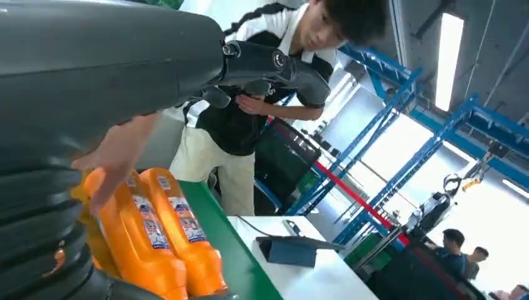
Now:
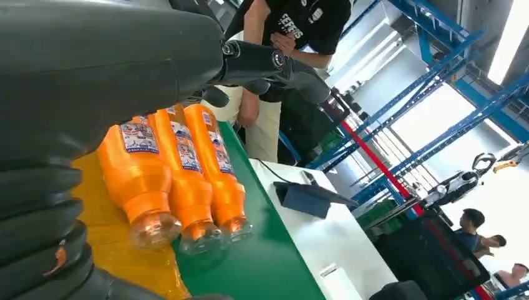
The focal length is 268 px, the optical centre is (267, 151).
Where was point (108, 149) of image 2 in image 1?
hidden
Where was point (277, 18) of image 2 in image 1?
hidden
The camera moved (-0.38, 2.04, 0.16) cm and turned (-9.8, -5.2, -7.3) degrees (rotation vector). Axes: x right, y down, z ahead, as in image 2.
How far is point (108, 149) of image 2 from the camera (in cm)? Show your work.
Match in image 1: hidden, so can't triangulate
Depth by eye ≈ 33.7 cm
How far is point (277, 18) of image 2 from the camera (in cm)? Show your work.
Match in image 1: hidden, so can't triangulate
Depth by eye ≈ 109.5 cm
